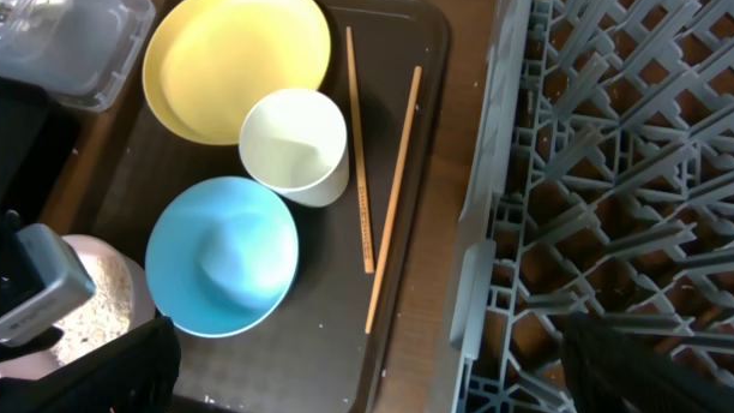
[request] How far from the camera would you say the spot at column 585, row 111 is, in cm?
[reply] 32.6
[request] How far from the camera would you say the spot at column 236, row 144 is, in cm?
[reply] 36.4
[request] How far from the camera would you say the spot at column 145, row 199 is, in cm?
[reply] 35.8
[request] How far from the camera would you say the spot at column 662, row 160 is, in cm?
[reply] 25.5
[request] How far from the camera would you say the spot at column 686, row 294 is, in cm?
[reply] 29.1
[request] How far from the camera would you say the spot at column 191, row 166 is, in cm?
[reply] 36.2
